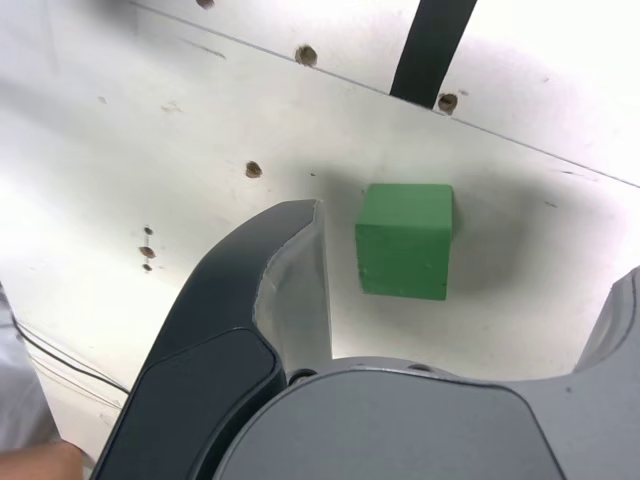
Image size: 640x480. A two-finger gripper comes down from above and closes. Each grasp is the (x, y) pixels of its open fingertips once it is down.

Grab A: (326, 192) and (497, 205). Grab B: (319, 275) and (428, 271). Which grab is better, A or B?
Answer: A

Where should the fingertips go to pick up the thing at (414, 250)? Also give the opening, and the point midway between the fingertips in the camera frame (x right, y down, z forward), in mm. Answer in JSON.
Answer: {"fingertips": [[346, 224], [474, 230]], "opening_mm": 62, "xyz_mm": [45, -6, 194]}

